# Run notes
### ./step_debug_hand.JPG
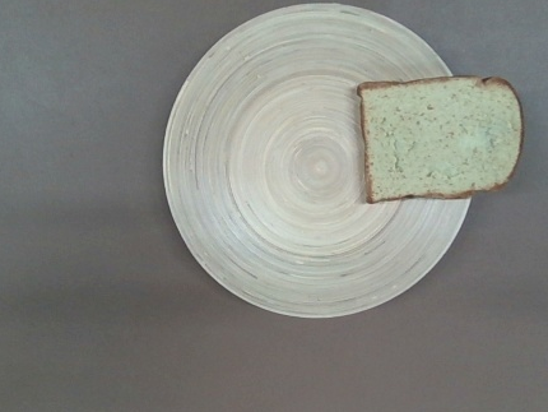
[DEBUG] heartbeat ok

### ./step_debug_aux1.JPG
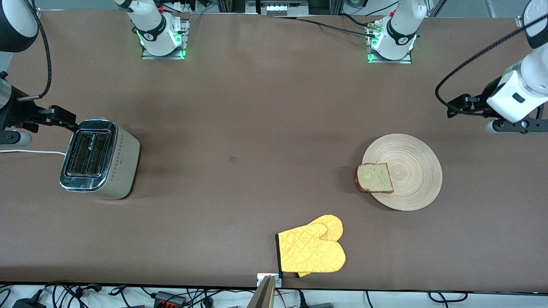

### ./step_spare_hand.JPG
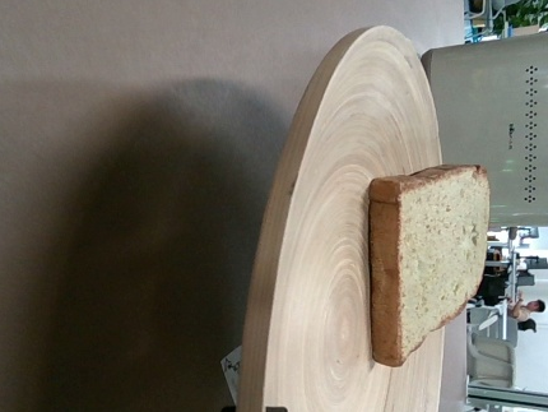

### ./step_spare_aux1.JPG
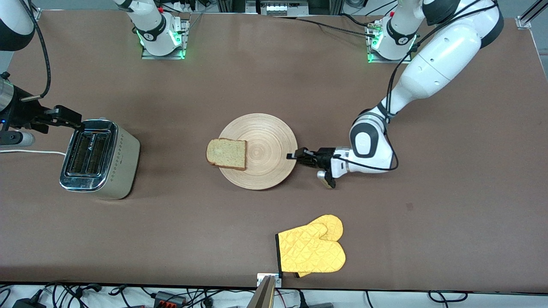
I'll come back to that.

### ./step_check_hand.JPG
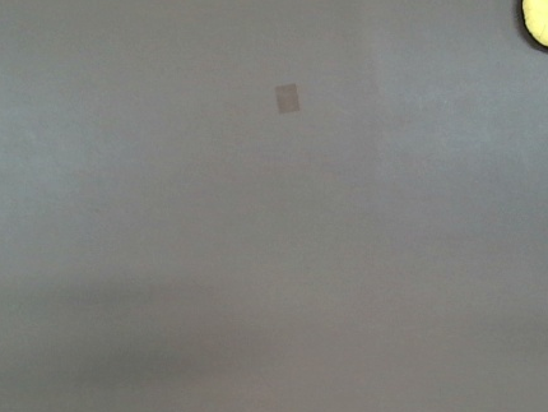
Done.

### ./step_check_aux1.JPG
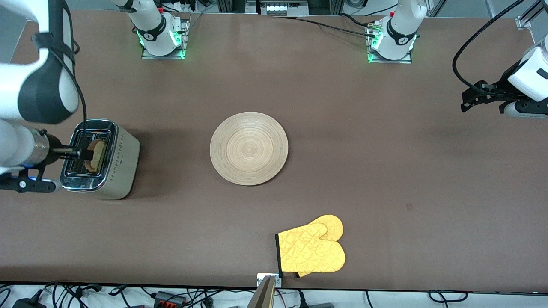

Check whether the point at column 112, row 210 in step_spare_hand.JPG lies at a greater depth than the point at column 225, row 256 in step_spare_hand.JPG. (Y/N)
N.
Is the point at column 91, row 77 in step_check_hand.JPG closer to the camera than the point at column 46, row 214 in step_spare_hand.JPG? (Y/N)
N.
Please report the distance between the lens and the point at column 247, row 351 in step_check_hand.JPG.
57.1 centimetres.
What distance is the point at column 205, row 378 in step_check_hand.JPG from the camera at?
57.4 centimetres.
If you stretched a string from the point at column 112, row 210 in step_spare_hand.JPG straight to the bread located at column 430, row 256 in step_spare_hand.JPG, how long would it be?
18.8 centimetres.
